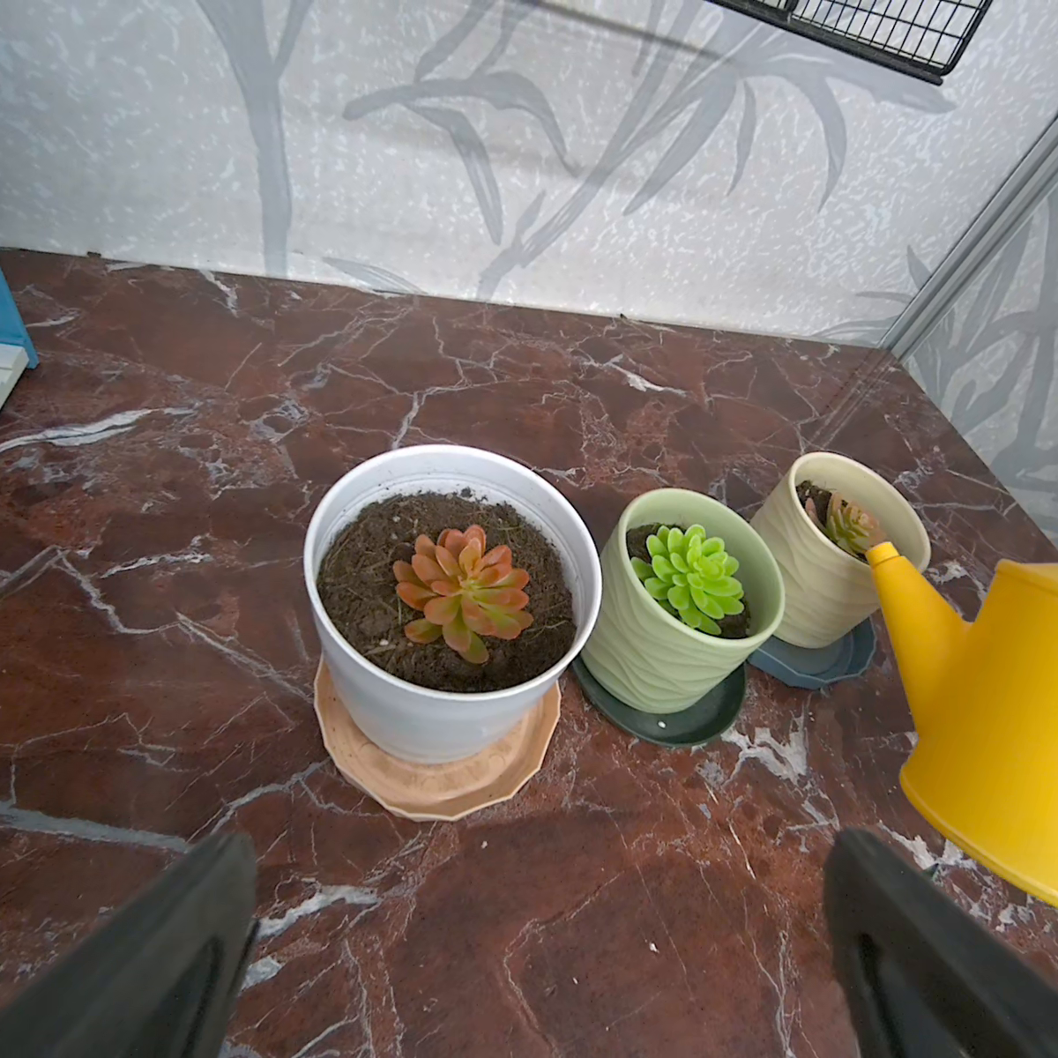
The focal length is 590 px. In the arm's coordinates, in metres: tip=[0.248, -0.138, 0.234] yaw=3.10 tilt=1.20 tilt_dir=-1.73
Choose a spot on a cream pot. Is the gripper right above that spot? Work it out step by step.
Cream pot: pixel (823, 594)
Spot straight below the gripper: (387, 998)
Offset right in the picture ≈ 0.243 m
Offset up in the picture ≈ 0.199 m
Picture right, in the arm's axes = (cos(yaw), sin(yaw)) = (cos(3.10), sin(3.10)) = (-0.999, 0.042)
Picture up, in the arm's axes = (-sin(yaw), cos(yaw)) = (-0.042, -0.999)
Move = offset right * picture right + offset up * picture up = 0.243 * (-0.999, 0.042) + 0.199 * (-0.042, -0.999) = (-0.251, -0.189) m
Goal = tip + move = (0.248, -0.138) + (-0.251, -0.189) = (-0.003, -0.327) m
Distance to move = sqrt((-0.251)^2 + (-0.189)^2) = 0.314 m
Lined up (within 0.02 m)? 0.314 >= 0.02, so no
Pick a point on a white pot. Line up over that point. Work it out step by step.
White pot: pixel (423, 725)
Spot straight below the gripper: (387, 998)
Offset right in the picture ≈ -0.007 m, ignoring height (the point only appears right of the landing spot because of the viewpoint)
Offset up in the picture ≈ 0.076 m
Picture right, in the arm's axes = (cos(yaw), sin(yaw)) = (cos(3.10), sin(3.10)) = (-0.999, 0.042)
Picture up, in the arm's axes = (-sin(yaw), cos(yaw)) = (-0.042, -0.999)
Move = offset right * picture right + offset up * picture up = -0.007 * (-0.999, 0.042) + 0.076 * (-0.042, -0.999) = (0.004, -0.076) m
Goal = tip + move = (0.248, -0.138) + (0.004, -0.076) = (0.252, -0.214) m
Distance to move = sqrt(0.004^2 + (-0.076)^2) = 0.076 m
Lined up already (within 0.02 m)? 0.076 >= 0.02, so no
